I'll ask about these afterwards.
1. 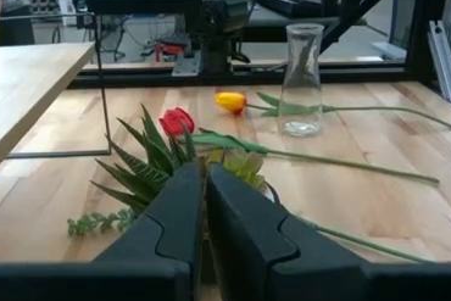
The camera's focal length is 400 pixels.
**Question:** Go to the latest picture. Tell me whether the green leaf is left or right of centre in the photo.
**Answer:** left

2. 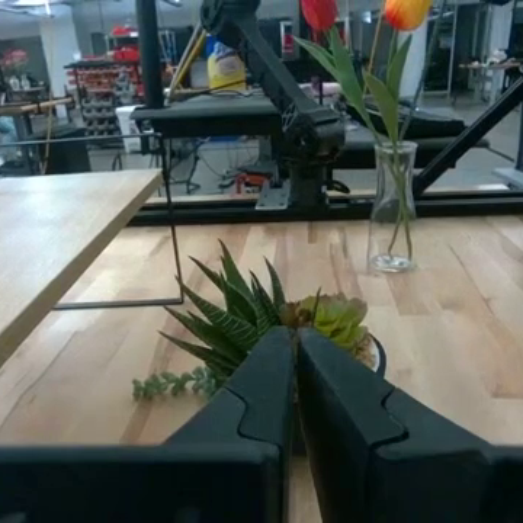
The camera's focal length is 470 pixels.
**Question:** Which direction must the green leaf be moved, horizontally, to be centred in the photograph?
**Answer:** left

